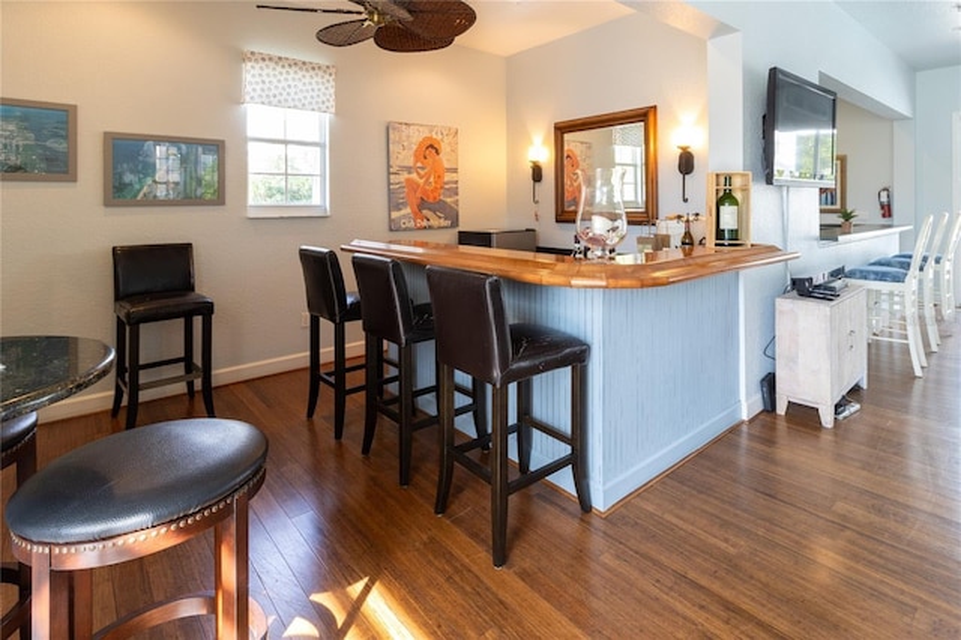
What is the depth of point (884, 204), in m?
6.779
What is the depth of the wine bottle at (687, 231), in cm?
340.4
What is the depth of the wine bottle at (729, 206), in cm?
298.4
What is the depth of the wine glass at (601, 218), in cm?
221.0
